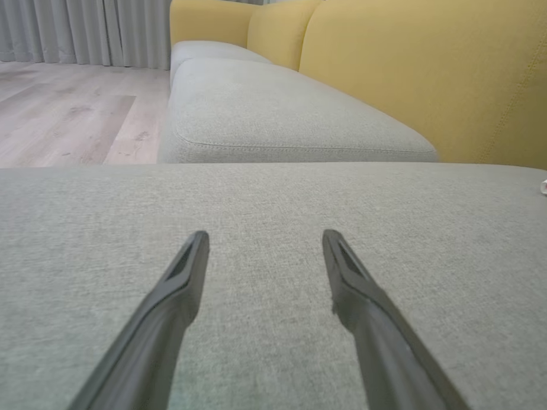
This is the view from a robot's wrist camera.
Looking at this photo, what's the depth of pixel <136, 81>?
243.8cm
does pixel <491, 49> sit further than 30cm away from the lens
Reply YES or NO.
YES
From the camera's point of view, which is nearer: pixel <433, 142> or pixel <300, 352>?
pixel <300, 352>
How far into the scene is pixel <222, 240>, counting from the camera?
17.5cm
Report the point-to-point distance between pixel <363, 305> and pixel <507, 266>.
17.2cm
